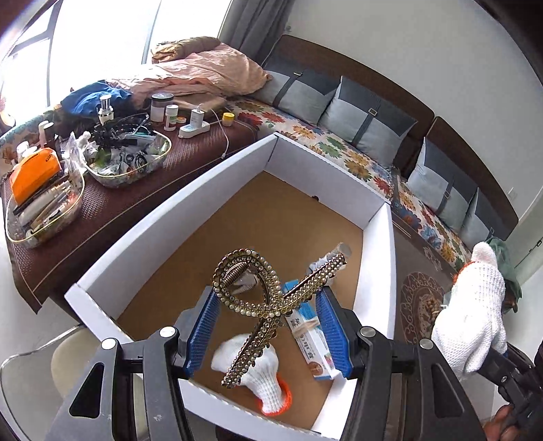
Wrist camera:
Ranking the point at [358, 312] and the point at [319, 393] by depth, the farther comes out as the point at [358, 312].
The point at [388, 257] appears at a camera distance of 30.9 centimetres.
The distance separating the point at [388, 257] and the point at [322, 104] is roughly 127.3 centimetres.
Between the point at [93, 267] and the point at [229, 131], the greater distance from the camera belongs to the point at [229, 131].
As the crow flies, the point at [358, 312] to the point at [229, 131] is 77.4 centimetres.
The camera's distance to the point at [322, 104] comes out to 124.8 centimetres.
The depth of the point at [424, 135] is 113.7 centimetres.
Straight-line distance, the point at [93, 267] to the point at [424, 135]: 174.5 centimetres.
